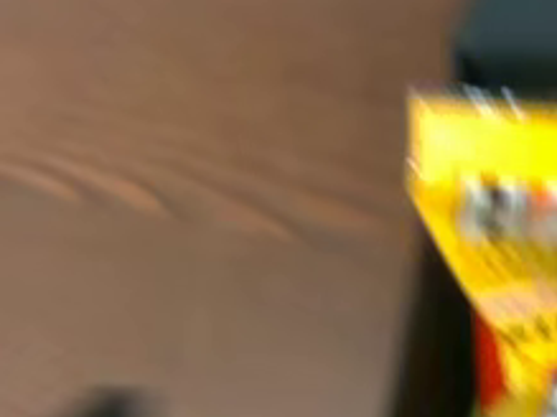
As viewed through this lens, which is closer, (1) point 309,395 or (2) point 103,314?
(1) point 309,395

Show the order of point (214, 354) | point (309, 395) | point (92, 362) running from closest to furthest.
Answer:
point (309, 395) < point (214, 354) < point (92, 362)

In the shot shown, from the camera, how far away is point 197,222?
1.309 ft

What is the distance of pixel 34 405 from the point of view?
41.9 cm

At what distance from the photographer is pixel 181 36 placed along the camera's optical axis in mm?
439

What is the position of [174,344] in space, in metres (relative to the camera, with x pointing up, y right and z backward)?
(-0.060, -0.045, -0.387)

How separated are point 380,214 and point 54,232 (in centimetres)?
18.4

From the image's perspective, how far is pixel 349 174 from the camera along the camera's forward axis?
1.191 feet

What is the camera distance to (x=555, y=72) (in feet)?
0.794

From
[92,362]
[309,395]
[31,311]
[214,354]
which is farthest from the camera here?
[31,311]

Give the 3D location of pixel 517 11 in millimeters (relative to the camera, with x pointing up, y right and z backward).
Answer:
(64, 77, -257)

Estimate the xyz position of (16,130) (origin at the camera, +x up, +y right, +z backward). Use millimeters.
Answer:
(44, -144, -483)

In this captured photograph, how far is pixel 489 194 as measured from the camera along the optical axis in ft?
0.725

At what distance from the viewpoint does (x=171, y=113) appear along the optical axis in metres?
0.427

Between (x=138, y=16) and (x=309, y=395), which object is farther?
(x=138, y=16)

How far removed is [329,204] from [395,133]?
0.140ft

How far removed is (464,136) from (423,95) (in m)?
0.135

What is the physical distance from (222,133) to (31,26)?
168 millimetres

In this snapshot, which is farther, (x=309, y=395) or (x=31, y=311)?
(x=31, y=311)

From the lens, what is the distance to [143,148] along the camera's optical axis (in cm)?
43.0

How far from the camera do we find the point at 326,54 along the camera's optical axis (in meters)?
0.387

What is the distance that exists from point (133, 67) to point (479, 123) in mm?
270

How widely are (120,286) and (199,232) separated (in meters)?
0.048
